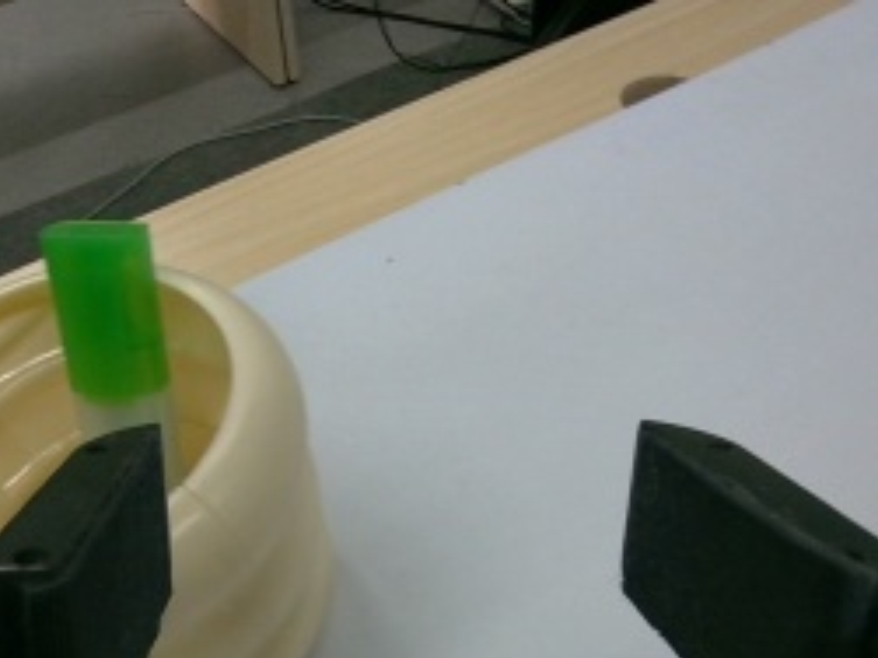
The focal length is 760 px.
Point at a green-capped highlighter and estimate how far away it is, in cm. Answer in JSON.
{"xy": [96, 253], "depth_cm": 16.8}
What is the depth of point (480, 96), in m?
0.431
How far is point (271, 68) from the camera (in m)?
1.669
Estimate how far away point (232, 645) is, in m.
0.175
